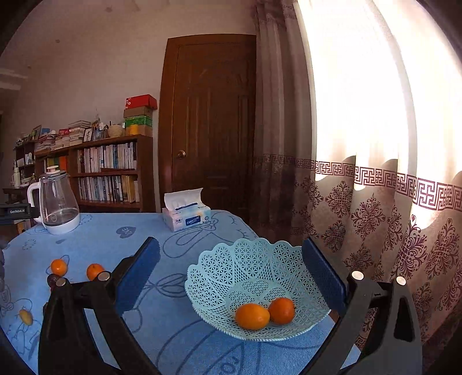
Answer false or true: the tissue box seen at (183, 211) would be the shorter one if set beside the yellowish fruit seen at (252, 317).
false
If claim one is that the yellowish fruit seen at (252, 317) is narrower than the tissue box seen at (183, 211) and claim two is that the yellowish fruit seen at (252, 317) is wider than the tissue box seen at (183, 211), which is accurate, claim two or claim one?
claim one
